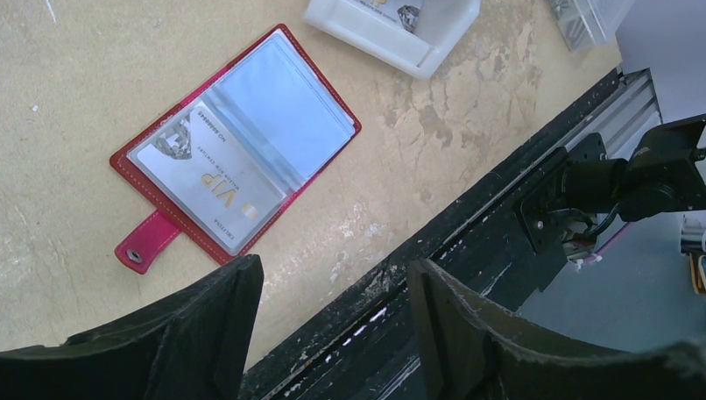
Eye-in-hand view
How far off is the point at [581, 264] from whoever took this picture? Reply in plain English.
From the lens, the point at [581, 264] is about 48.5 cm away.

I need to know which is nearer the camera, the point at [374, 279] or the point at [545, 222]. Reply in plain English.
Between the point at [374, 279] and the point at [545, 222], the one closer to the camera is the point at [374, 279].

Tell me the distance from the camera to the point at [363, 166]. Reply in plain English.
The point at [363, 166] sits 32.8 cm from the camera.

How far away does the point at [336, 296] sit from the point where this was shot? Reply in plain English.
The estimated depth of the point at [336, 296] from the camera is 31.2 cm.

Need depth of the point at [152, 291] from the camera. Reply in plain English.
The point at [152, 291] appears at a camera distance of 24.3 cm.

What's the 3D distance the point at [545, 222] to the point at [336, 296]? Reply in plain English.
A string stretched from the point at [545, 222] to the point at [336, 296] would measure 27.6 cm.

What's the depth to the point at [540, 160]? Reply in plain English.
The camera is separated from the point at [540, 160] by 45.7 cm.

